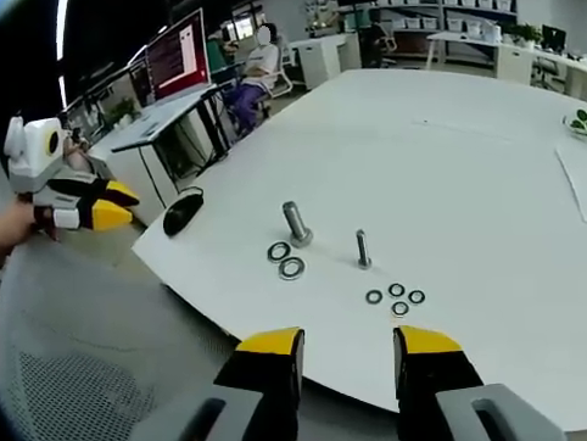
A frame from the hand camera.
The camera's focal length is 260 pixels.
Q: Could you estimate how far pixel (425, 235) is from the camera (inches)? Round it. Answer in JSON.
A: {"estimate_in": 12}
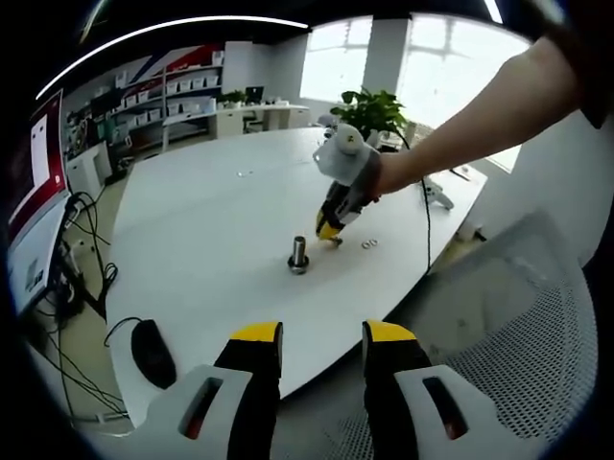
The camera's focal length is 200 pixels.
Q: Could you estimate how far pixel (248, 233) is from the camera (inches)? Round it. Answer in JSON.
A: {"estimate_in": 16}
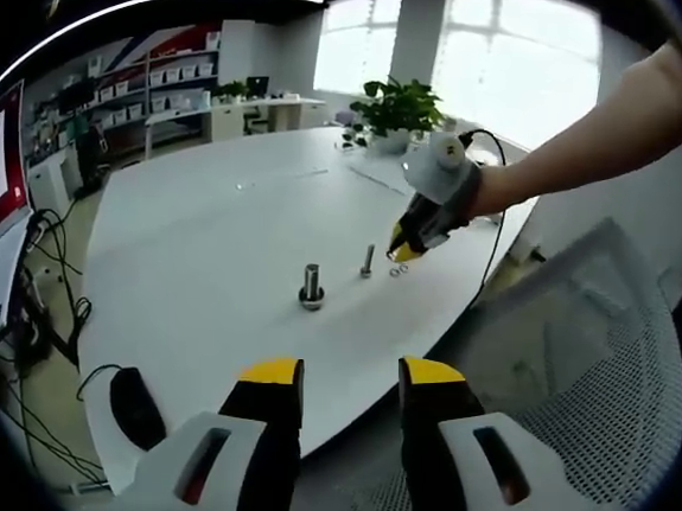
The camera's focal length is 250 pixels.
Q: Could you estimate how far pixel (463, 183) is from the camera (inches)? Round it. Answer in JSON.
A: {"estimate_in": 9}
